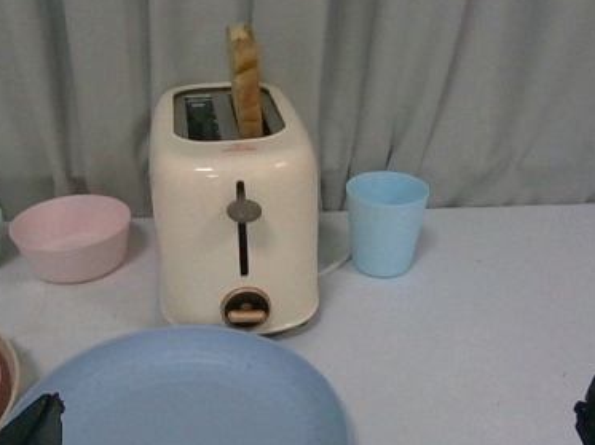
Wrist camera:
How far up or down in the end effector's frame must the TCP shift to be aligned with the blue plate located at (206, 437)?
Down 10.2 inches
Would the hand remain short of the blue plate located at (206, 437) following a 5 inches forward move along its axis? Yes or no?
Yes
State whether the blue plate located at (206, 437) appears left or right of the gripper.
Left
